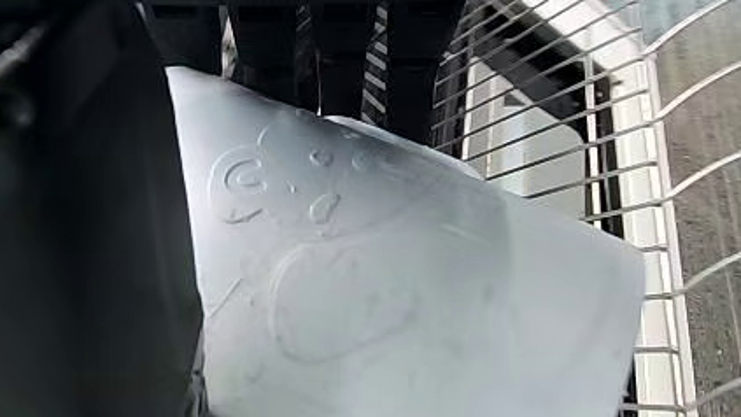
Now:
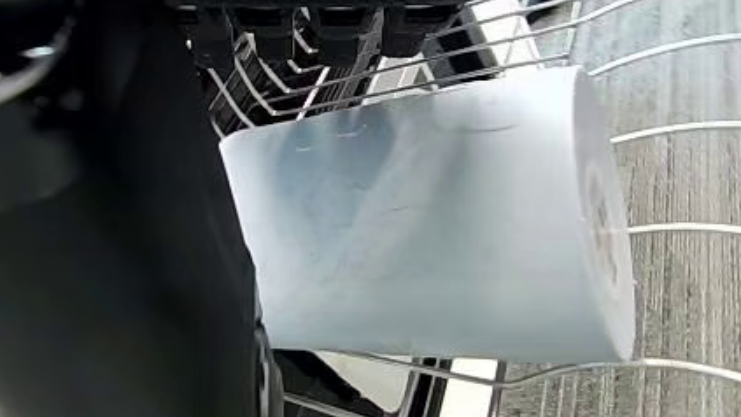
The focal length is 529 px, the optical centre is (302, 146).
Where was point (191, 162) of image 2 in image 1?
on the gripper
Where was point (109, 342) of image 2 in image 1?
on the gripper
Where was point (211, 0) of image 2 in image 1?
on the gripper
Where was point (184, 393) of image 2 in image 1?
on the gripper
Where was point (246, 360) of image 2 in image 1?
on the gripper
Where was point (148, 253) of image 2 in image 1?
on the gripper
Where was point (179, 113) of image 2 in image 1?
on the gripper
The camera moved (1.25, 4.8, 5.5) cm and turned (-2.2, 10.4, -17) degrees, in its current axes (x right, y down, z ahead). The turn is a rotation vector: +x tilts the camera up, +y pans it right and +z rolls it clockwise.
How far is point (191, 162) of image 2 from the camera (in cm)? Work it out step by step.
Match in image 1: it moves with the camera, so can't triangulate
Depth by eye ≈ 6.6 cm
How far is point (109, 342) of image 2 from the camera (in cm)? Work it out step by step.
Match in image 1: it moves with the camera, so can't triangulate
Depth by eye ≈ 5.9 cm
